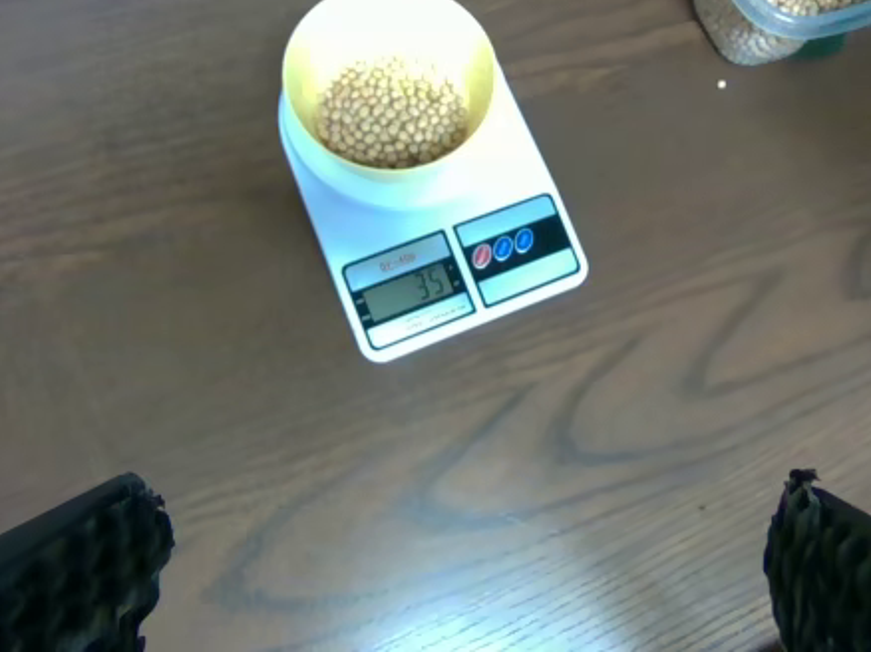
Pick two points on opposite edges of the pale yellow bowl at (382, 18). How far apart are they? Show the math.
Physical size ≈ 11.4 cm
Edges: (297, 29), (477, 126)
Size in pixels = √((477 - 297)² + (126 - 29)²) = 204 px
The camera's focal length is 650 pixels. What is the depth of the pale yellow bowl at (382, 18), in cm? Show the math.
Distance = focal length × physical size / size in pixels = 650 × 11.4 / 204 = 36.3 cm
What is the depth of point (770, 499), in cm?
40.0
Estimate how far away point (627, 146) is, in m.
0.453
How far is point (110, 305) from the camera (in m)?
0.388
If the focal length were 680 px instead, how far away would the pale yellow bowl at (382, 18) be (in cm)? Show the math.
Distance = focal length × physical size / size in pixels = 680 × 11.4 / 204 = 38.0 cm
